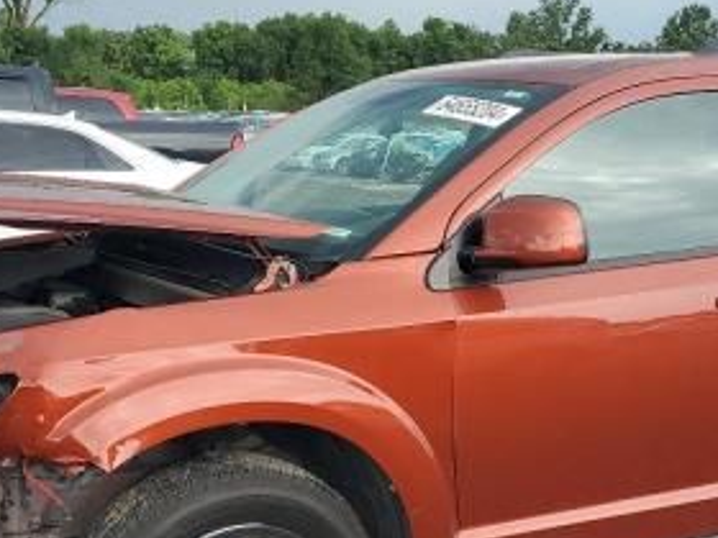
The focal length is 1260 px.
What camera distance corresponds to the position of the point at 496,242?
9.99 ft

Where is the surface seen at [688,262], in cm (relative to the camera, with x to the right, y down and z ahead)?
(94, -2, 352)

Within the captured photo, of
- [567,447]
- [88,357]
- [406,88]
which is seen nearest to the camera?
[88,357]

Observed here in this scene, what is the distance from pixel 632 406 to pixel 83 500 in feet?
4.82

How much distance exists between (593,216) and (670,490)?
32.2 inches

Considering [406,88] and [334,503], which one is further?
[406,88]

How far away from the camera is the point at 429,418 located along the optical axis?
3159 millimetres

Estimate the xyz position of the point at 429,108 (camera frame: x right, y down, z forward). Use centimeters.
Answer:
(21, -48, 379)

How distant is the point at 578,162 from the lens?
3440 mm

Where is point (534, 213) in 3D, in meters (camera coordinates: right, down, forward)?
(0.43, -0.13, 3.03)

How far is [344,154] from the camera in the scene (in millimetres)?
3904

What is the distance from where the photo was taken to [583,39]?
6503cm

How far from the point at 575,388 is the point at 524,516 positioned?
37 cm

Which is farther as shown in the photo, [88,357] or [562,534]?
[562,534]

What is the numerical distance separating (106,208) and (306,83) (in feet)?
253

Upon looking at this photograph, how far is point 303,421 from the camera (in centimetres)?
299

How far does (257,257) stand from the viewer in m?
3.23

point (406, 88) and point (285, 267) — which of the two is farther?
point (406, 88)

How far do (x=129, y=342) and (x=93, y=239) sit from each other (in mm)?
922

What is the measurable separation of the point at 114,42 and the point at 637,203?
70.9m

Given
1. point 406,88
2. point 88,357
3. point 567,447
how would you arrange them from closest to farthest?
point 88,357, point 567,447, point 406,88

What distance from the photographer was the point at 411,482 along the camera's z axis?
10.3 feet

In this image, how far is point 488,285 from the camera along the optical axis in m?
3.22
